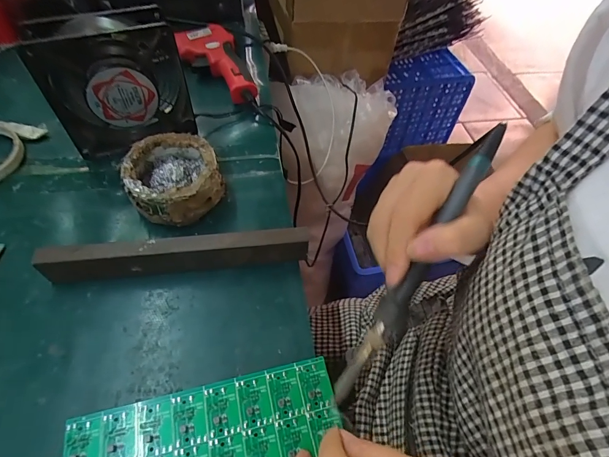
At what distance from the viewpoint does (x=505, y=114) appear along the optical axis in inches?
65.82

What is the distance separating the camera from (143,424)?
0.734 ft

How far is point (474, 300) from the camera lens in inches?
7.82

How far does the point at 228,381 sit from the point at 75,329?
0.411 ft

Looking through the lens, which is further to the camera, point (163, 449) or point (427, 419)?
point (427, 419)

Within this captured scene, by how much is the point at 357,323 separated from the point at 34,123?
1.395ft

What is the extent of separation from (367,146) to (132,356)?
0.62m

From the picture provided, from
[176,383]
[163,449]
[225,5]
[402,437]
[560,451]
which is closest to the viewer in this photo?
[560,451]

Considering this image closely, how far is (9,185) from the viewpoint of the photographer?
34.0 cm

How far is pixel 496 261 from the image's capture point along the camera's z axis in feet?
0.63

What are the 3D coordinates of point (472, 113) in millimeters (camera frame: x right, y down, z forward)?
(796, -546, 1677)

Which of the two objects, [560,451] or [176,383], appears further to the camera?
[176,383]

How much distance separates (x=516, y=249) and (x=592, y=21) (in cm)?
18.0

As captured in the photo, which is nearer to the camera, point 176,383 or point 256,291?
point 176,383

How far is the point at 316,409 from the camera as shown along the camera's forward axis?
0.769 feet

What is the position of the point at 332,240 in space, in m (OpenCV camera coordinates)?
(0.069, 0.030, 0.885)

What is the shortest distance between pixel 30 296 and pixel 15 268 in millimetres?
34

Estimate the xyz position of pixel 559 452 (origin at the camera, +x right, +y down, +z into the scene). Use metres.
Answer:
(0.098, 0.086, 0.135)

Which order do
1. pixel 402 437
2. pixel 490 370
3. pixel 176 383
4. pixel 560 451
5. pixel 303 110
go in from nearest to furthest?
pixel 560 451 → pixel 490 370 → pixel 176 383 → pixel 402 437 → pixel 303 110

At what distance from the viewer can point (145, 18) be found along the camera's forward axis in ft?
1.07

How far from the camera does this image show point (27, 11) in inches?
17.48

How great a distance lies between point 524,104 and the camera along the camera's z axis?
168.8cm

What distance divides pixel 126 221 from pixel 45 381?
0.463 feet
